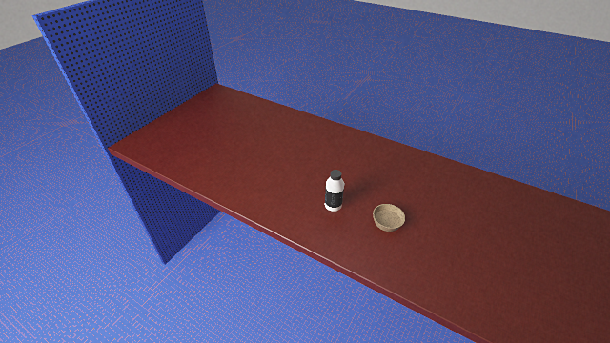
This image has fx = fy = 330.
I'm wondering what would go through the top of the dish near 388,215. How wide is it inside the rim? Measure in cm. 8 cm
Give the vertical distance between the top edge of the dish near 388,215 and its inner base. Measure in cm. 2 cm
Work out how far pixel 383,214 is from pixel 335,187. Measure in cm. 17 cm
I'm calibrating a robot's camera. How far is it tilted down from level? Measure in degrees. 42 deg
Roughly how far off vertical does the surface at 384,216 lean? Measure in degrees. 90 deg
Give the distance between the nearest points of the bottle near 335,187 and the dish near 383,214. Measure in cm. 9 cm
